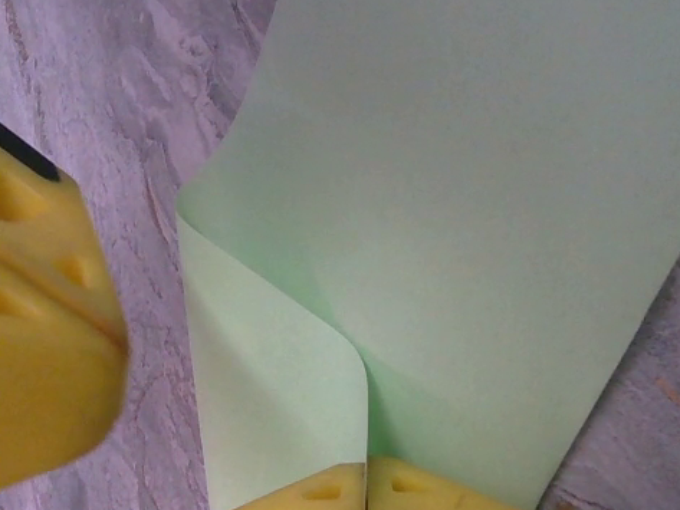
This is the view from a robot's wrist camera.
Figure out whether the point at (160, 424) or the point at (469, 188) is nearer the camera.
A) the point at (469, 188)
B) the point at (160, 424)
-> A)
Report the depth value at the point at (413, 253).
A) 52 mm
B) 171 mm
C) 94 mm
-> C)
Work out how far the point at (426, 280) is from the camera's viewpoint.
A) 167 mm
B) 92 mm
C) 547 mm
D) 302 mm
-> B)
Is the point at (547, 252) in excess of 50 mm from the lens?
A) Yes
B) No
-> A)
